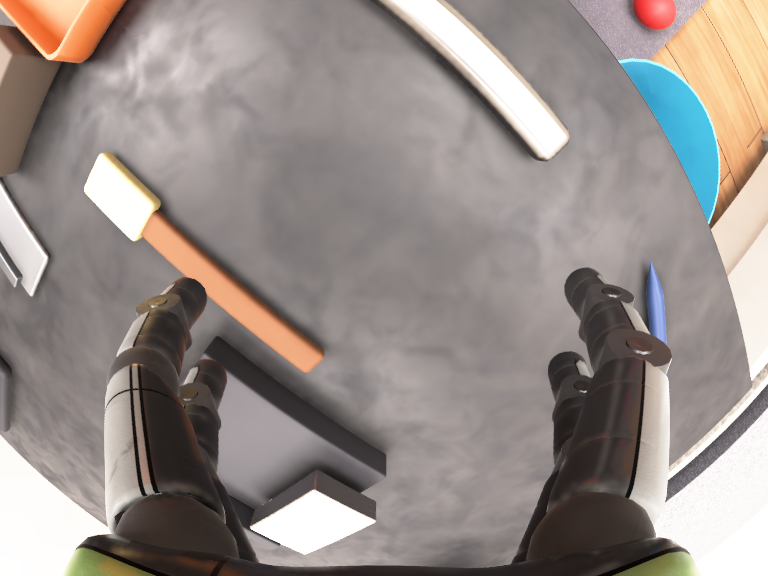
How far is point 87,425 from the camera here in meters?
0.25

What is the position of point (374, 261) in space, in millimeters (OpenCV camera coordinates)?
(-5, -13, 187)

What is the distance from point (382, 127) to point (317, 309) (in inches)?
3.94

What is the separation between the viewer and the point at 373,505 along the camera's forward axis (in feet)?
0.70

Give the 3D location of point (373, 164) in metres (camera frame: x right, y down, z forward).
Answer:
(-0.005, -0.058, 0.169)

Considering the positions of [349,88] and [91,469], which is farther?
[91,469]

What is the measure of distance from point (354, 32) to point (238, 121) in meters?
0.07

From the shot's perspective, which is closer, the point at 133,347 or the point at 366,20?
the point at 133,347

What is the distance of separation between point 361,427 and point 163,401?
187 mm

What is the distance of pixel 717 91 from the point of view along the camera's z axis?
726 mm

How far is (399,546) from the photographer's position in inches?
11.68

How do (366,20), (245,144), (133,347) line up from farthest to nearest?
1. (245,144)
2. (366,20)
3. (133,347)

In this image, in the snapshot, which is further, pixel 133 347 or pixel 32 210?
pixel 32 210

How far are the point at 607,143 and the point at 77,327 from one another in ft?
1.19

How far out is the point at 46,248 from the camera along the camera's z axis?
182 millimetres

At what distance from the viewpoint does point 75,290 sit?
195 mm

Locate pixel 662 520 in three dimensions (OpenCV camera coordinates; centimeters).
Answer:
(67.9, 56.7, 59.4)

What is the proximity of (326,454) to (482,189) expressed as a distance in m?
0.18

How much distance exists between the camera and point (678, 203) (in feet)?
0.56

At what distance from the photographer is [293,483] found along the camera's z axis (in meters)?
0.23

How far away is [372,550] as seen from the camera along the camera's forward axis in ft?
0.98

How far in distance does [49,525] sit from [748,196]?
9.625 feet

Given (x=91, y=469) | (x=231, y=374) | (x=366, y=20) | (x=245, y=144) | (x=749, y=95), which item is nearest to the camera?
(x=366, y=20)
